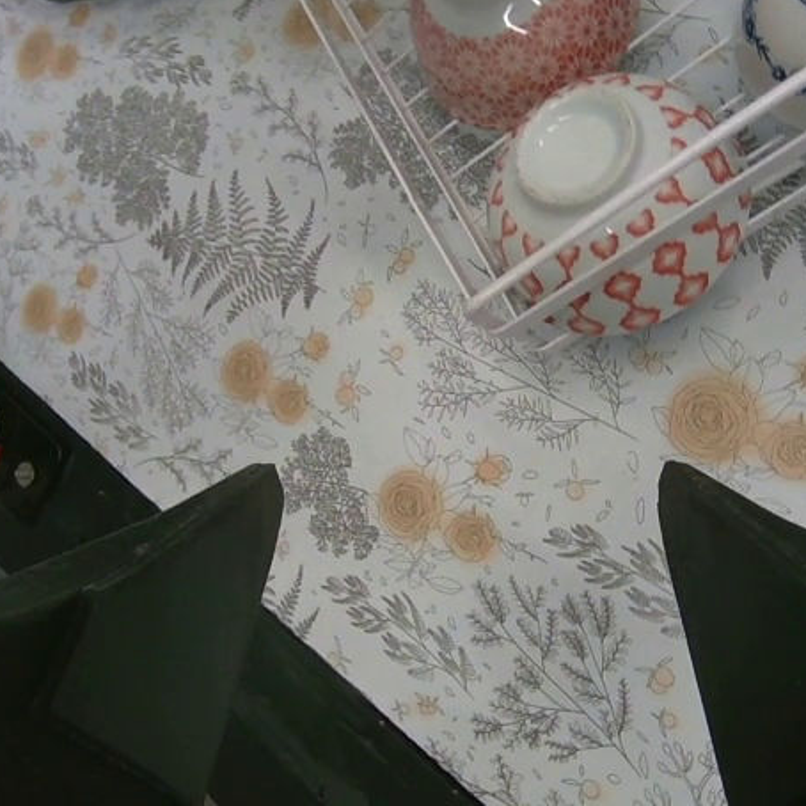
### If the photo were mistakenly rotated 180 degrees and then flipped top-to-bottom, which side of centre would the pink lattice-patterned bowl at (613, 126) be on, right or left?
Left

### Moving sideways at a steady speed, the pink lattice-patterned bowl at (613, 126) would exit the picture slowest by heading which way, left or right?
Left

